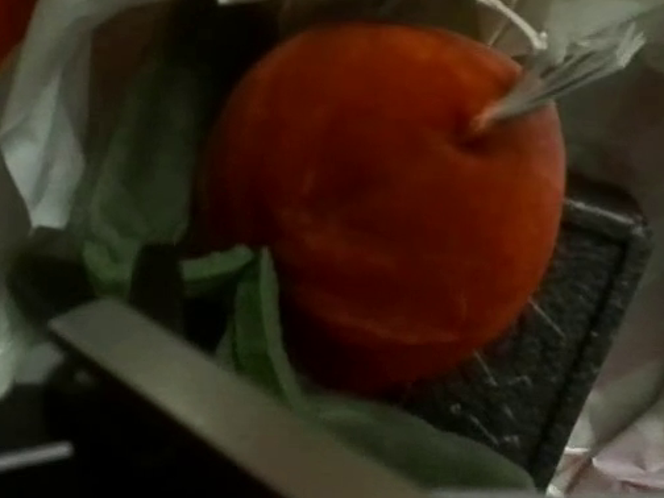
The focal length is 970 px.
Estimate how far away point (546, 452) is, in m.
0.255
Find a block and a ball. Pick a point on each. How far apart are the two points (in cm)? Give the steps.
Block: pixel (585, 314), depth ≈ 24.3 cm
Ball: pixel (382, 206), depth ≈ 18.3 cm
Offset in the image plane ≈ 6.6 cm
Depth offset = 24.3 - 18.3 = 6.0 cm
Straight-line distance = √(offset in the image plane² + depth offset²) = √(6.6² + 6.0²) = 8.9 cm
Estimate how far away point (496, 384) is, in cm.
25.2
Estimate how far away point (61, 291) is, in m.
0.236
